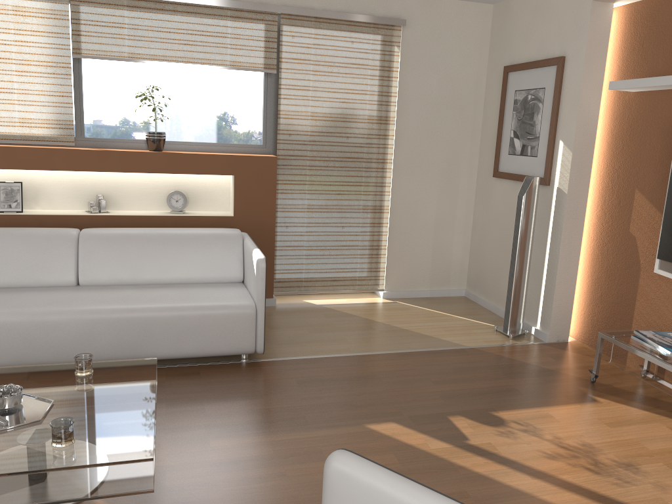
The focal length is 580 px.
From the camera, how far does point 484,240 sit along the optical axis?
5010 millimetres

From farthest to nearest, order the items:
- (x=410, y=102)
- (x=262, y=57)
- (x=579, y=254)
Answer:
(x=410, y=102)
(x=262, y=57)
(x=579, y=254)

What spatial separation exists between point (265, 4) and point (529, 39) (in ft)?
6.53

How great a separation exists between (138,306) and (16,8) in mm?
2267

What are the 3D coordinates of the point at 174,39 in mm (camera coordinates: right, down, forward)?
(-1169, -1539, 4206)

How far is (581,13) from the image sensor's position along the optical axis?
12.6 feet

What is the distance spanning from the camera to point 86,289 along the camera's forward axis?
364 centimetres

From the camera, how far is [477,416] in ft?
9.88

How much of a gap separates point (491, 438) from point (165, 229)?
2.46 m

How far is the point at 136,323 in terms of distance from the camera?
3282 mm

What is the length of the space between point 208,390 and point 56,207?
7.07 feet

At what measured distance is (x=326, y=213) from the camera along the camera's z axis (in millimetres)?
4794

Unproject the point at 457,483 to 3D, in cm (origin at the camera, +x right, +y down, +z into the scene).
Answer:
(50, 96, 241)

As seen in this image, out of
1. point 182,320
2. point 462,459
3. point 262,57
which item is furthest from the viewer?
point 262,57

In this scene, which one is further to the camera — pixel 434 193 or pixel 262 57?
pixel 434 193

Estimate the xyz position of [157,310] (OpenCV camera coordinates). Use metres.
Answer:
(-1.01, 0.33, 3.31)

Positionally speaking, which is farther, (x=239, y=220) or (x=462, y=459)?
(x=239, y=220)

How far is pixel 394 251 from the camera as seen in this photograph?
16.6ft

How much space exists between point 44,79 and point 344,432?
3172mm

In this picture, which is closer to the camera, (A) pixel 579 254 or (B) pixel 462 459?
(B) pixel 462 459

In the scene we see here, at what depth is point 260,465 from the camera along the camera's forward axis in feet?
8.12

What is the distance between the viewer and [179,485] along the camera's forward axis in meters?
2.31

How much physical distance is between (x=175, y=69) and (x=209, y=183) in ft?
2.97
